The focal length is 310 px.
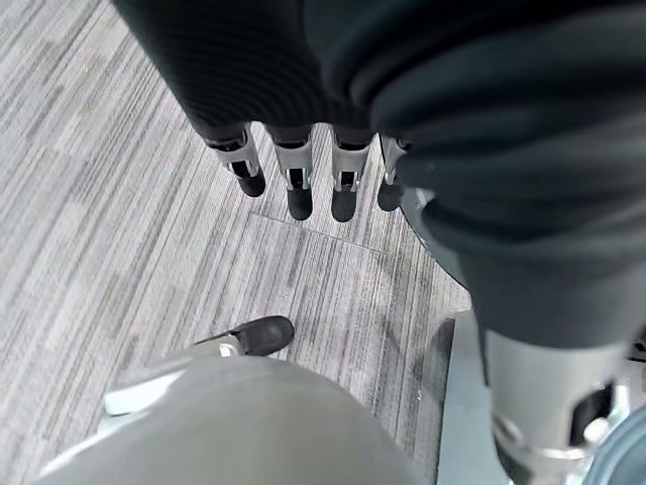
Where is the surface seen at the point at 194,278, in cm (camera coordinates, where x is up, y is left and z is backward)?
(-2.9, 23.7, -55.2)

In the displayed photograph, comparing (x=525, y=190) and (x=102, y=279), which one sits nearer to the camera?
(x=525, y=190)

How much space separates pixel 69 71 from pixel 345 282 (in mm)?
661

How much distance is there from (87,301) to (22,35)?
0.538m

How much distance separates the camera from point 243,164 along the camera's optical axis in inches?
5.98

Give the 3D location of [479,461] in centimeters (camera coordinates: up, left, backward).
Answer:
(-28.1, -21.2, -44.6)

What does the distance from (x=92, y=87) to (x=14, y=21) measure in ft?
0.677

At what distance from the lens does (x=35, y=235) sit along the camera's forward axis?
0.517 metres

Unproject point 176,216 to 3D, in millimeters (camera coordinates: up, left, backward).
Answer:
(81, 278, -572)

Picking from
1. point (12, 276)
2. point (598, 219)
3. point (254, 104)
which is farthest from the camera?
point (12, 276)

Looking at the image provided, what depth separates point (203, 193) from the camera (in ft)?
1.943

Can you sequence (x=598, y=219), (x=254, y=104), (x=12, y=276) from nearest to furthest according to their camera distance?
(x=598, y=219), (x=254, y=104), (x=12, y=276)

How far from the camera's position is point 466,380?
1.737 ft

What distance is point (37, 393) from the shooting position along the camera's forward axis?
472mm

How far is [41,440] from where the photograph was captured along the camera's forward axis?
1.506 feet

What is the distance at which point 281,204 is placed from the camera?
617mm

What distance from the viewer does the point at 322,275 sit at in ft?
1.974

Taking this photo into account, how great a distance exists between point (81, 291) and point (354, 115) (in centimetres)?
60.3

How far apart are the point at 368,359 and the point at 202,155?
0.501 metres

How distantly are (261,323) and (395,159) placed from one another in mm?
491

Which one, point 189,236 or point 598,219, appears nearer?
point 598,219

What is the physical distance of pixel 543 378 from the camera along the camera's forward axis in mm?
69
